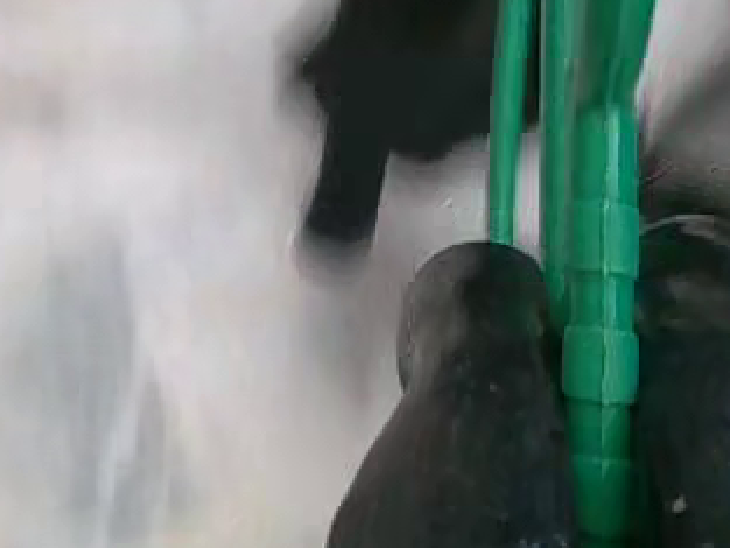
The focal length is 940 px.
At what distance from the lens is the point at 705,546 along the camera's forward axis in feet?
0.182

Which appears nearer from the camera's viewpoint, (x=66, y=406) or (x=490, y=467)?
(x=490, y=467)

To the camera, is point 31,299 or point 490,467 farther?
point 31,299

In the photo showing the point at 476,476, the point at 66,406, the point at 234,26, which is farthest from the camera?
the point at 234,26

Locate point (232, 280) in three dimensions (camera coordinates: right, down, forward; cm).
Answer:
(-10.9, 0.6, 80.4)

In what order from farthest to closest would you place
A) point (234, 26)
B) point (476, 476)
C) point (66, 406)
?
point (234, 26) → point (66, 406) → point (476, 476)

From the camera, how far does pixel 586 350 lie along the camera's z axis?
7.0 centimetres

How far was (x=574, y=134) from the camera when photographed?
7.9cm

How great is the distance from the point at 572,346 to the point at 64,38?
0.864 meters

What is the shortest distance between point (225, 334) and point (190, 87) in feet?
0.757

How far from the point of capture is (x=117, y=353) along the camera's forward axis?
0.774 m

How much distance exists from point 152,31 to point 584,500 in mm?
860

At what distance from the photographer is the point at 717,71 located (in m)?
0.395

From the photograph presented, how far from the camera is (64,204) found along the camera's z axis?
81.6cm

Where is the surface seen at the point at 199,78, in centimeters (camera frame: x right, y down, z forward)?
(-14.6, -17.6, 85.7)

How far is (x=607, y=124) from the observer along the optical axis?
0.254 ft

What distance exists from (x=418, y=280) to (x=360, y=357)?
2.325 ft

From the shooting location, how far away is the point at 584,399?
0.068 m

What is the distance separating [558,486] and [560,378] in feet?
0.043

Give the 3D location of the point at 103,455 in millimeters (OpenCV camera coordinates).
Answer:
(-196, 139, 745)

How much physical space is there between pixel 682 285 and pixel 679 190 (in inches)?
14.85

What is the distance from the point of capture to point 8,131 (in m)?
0.834
